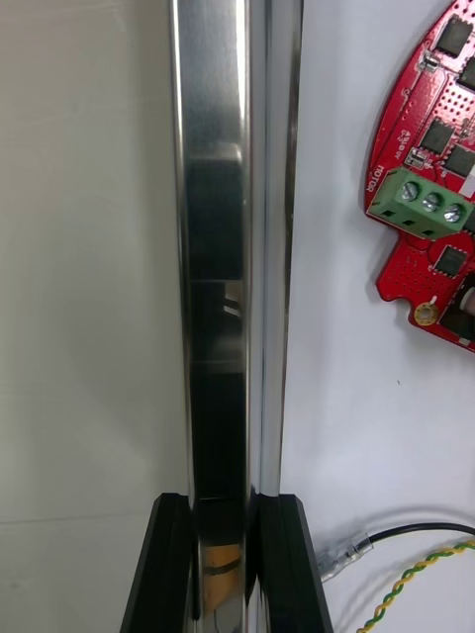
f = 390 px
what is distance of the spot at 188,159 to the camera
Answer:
64 mm
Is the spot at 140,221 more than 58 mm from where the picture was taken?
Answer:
yes
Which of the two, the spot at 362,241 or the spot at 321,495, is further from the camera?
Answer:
the spot at 321,495
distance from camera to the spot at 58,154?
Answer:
89 mm
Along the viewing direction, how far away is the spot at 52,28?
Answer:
82 mm
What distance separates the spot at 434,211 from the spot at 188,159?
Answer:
53 mm
